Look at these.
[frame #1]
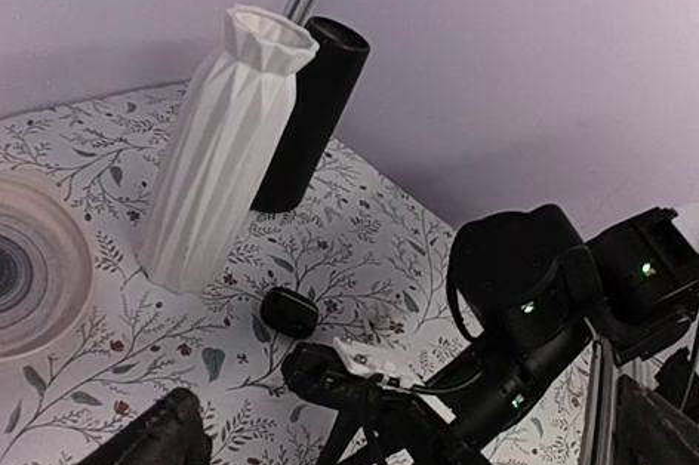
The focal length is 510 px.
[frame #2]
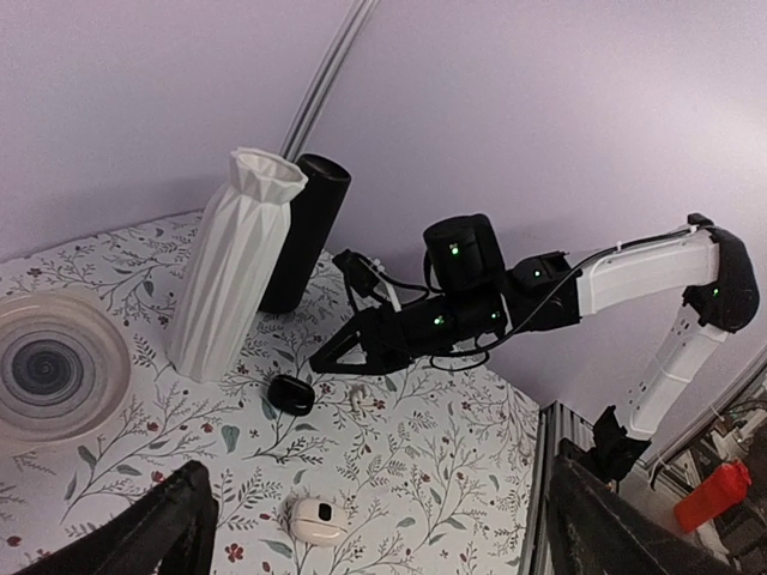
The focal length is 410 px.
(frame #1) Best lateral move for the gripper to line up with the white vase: left.
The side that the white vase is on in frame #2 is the left.
